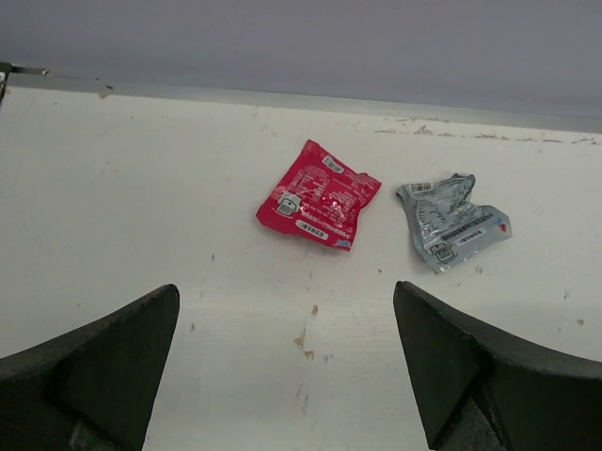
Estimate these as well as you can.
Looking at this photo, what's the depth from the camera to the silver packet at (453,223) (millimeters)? Around 343 mm.
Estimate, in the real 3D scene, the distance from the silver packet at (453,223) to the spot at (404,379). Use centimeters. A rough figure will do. ~15 cm
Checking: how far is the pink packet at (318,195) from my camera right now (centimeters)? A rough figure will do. I'd estimate 34 cm.
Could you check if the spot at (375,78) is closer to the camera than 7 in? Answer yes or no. no
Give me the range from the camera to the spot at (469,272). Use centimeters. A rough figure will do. Roughly 35 cm from the viewpoint.
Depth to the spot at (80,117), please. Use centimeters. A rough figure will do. I'd say 35 cm.
